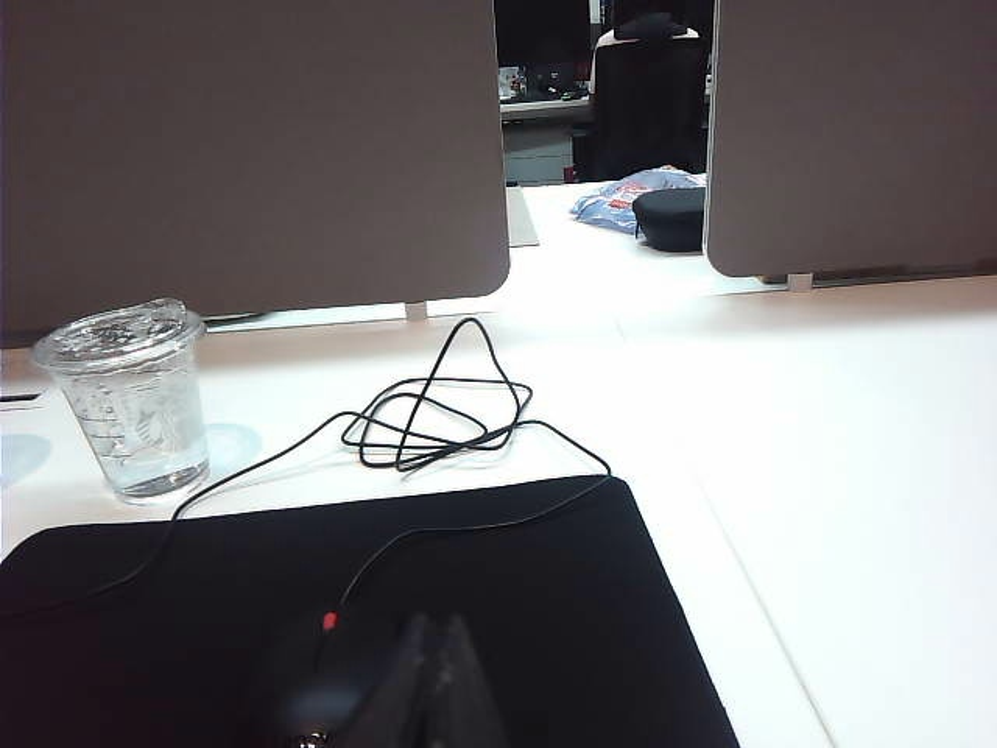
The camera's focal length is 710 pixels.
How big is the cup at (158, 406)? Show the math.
Actual span: about 12.3 cm
Opposite edges: (101, 313), (201, 477)
Span in pixels = sqrt((201 - 101)^2 + (477 - 313)^2) = 192 px
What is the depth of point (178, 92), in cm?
62.8
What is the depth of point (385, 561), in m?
0.38
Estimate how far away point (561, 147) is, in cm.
360.6
